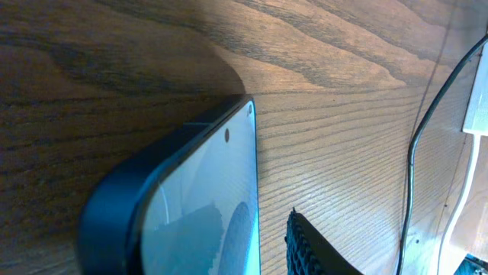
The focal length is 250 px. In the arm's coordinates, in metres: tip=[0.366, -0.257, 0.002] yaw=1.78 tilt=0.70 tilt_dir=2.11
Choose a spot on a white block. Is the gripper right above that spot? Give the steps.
White block: at (477, 107)
Where the gripper would land: (242, 224)
Offset right in the image ≈ 0.361 m
Offset up in the image ≈ 0.023 m
Image right, in the arm's axes = (cos(yaw), sin(yaw)) = (cos(1.78), sin(1.78)) = (-0.208, 0.978)
Image up, in the arm's axes = (-sin(yaw), cos(yaw)) = (-0.978, -0.208)
Move = offset right · image right + offset up · image up = 0.361 · (-0.208, 0.978) + 0.023 · (-0.978, -0.208) = (-0.098, 0.348) m
Target = tip + move = (0.366, -0.257) + (-0.098, 0.348) = (0.268, 0.091) m
Length of the move = √((-0.098)² + 0.348²) = 0.362 m
Lined up (within 0.02 m)? 0.362 ≥ 0.02, so no
